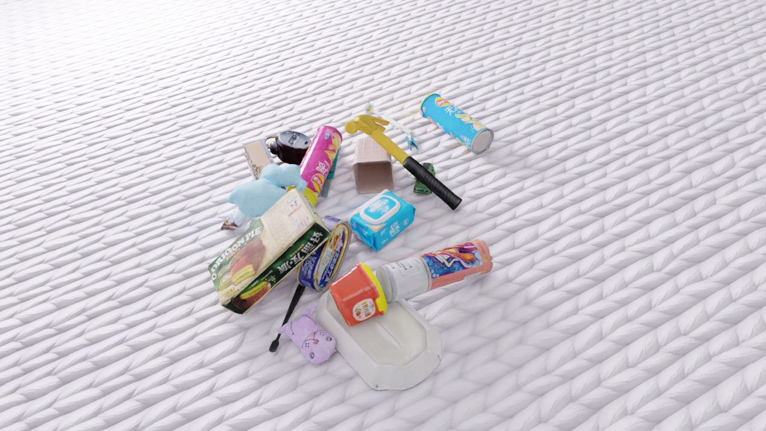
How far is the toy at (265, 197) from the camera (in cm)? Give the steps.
Opposite edges: (228, 219), (301, 176)
Physical size parallel to the image plane ≈ 17.9 cm
Apparent size = √((301 - 228)² + (219 - 176)²) = 85 px
Focal length ≈ 550 px
Depth = focal length × physical size / apparent size = 550 × 17.9 / 85 = 115.8 cm
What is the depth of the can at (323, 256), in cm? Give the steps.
Opposite edges: (343, 220), (310, 287)
Physical size parallel to the image plane ≈ 14.7 cm
Apparent size = √((343 - 310)² + (287 - 220)²) = 75 px
Depth = focal length × physical size / apparent size = 550 × 14.7 / 75 = 107.8 cm
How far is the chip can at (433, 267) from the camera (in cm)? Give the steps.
Opposite edges: (381, 285), (490, 255)
Physical size parallel to the image plane ≈ 21.0 cm
Apparent size = √((490 - 381)² + (285 - 255)²) = 113 px
Depth = focal length × physical size / apparent size = 550 × 21.0 / 113 = 102.2 cm
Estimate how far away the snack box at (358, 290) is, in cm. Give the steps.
Opposite edges: (357, 263), (381, 315)
Physical size parallel to the image plane ≈ 9.9 cm
Apparent size = √((381 - 357)² + (315 - 263)²) = 57 px
Depth = focal length × physical size / apparent size = 550 × 9.9 / 57 = 95.5 cm
